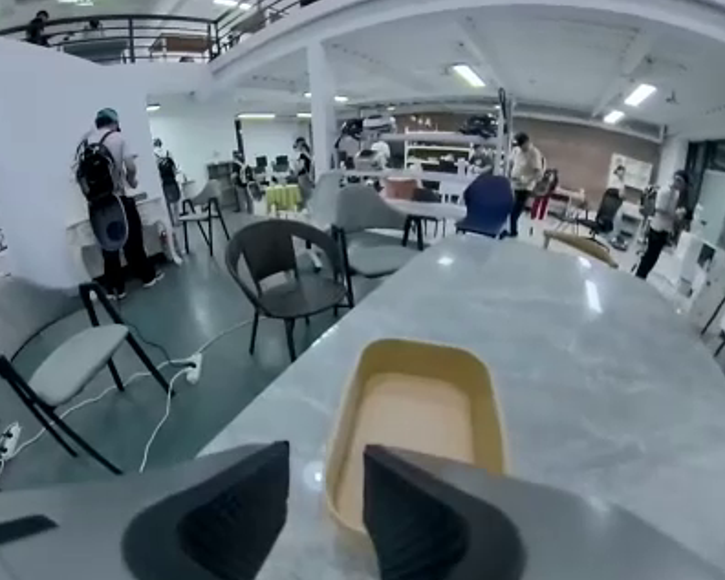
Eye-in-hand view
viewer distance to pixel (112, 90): 176 cm.
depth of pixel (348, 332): 40 cm.
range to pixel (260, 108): 486 cm.
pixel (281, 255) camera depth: 136 cm.
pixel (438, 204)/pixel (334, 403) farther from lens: Pixel (438, 204).
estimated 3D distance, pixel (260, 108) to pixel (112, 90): 354 cm.
